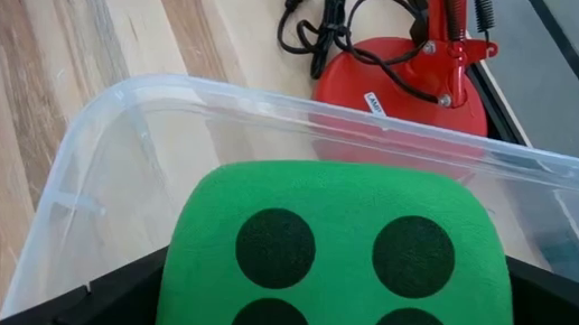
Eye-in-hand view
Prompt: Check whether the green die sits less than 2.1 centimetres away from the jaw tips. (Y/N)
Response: N

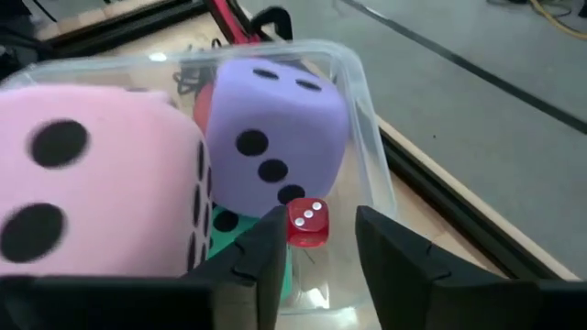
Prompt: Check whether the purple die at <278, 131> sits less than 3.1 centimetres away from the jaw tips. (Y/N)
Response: N

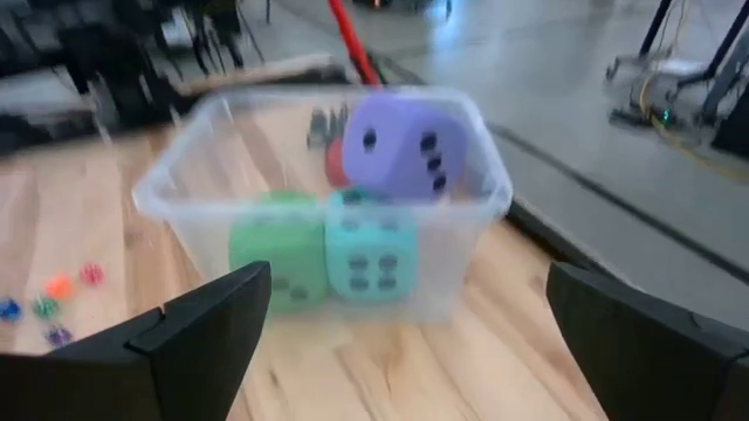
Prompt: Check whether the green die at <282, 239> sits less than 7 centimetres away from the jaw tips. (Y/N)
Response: N

